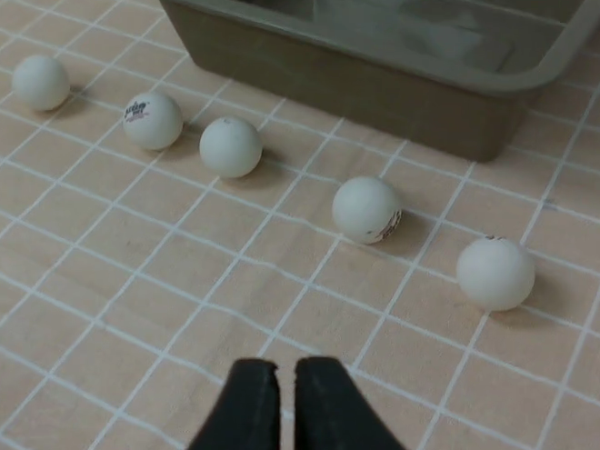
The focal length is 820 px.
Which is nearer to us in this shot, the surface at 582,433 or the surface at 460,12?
The nearer one is the surface at 582,433.
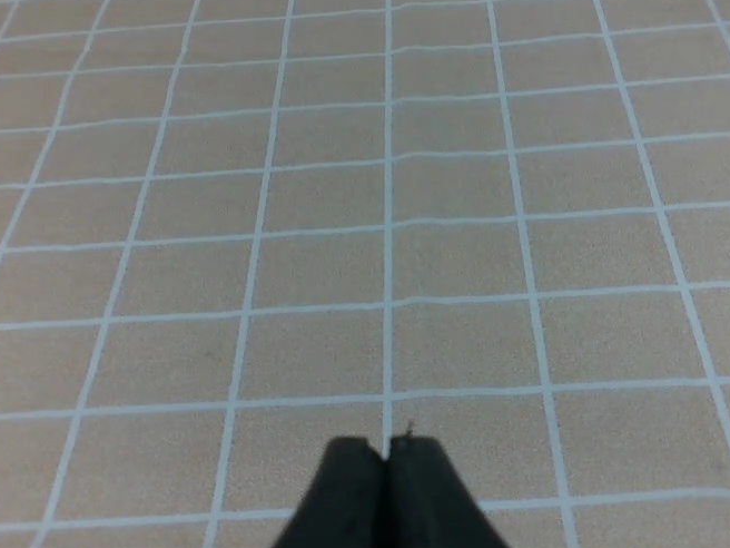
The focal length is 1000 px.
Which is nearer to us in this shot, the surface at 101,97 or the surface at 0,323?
The nearer one is the surface at 0,323.
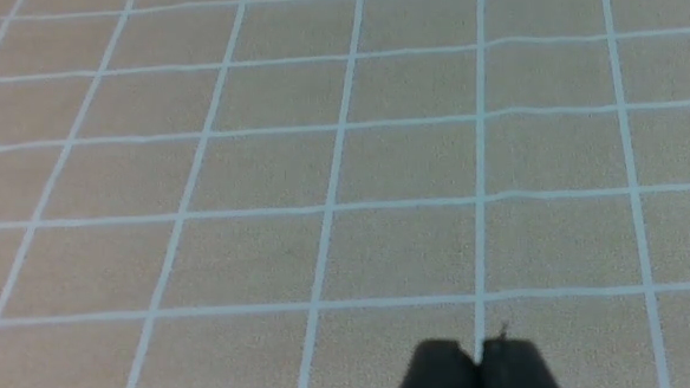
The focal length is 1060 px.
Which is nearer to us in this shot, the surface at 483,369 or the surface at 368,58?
The nearer one is the surface at 483,369.
